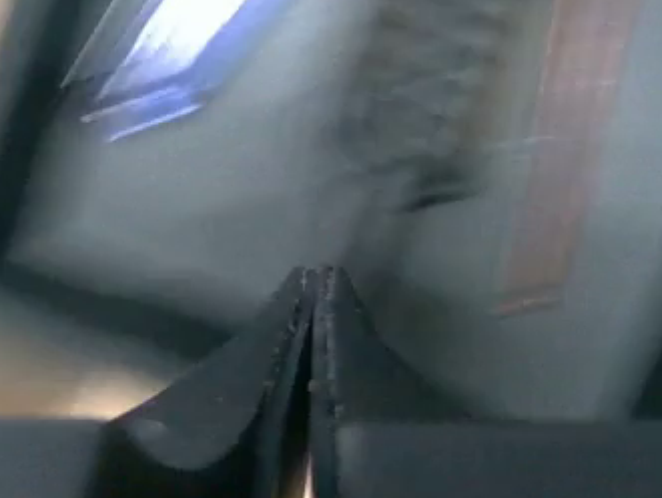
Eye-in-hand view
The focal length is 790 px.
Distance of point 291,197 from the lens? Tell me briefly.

About 21.9 cm.

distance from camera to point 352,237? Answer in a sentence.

The camera is 21.9 cm from point 352,237.

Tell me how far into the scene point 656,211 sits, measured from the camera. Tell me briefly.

Roughly 21.2 cm from the viewpoint.

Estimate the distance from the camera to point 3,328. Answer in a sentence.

That's 19.8 cm.

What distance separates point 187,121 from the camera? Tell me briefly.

About 21.7 cm from the camera.

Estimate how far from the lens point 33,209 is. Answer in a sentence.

Point 33,209 sits about 22.1 cm away.

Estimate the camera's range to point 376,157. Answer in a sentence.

That's 21.4 cm.

